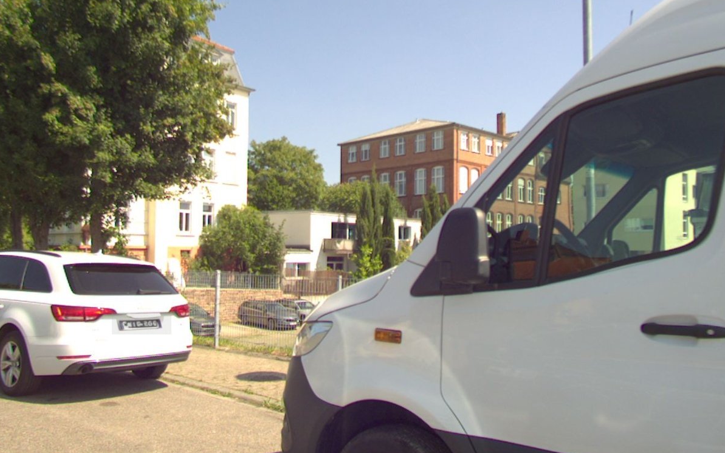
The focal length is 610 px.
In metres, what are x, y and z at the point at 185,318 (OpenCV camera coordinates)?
(-1.97, 0.98, 6.52)

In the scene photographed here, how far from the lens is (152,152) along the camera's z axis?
41.9 feet

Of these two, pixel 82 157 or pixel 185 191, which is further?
pixel 185 191

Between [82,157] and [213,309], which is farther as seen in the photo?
[82,157]

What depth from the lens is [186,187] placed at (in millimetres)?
14177

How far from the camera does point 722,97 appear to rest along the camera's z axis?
217cm

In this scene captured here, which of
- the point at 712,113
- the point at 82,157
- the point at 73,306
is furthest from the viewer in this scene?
the point at 82,157

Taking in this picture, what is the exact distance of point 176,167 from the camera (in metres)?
13.4

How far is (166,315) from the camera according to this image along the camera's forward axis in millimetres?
6199

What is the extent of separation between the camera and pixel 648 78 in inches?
89.5

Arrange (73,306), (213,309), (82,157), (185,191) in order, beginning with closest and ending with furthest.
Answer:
1. (73,306)
2. (213,309)
3. (82,157)
4. (185,191)

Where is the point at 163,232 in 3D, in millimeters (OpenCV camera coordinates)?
(-13008, 393, 38303)

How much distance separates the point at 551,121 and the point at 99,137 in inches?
468

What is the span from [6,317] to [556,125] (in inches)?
223

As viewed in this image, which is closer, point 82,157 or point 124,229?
point 82,157

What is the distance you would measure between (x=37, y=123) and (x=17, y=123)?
41cm

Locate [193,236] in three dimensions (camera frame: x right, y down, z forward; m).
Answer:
(-11.60, 0.65, 40.50)

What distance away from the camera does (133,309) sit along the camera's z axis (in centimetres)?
582

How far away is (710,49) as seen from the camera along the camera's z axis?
2164 mm

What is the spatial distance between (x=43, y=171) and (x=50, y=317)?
8.59 meters

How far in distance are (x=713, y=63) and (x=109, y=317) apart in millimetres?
5196

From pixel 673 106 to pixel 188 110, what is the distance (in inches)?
470

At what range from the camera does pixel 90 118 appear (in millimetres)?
12089
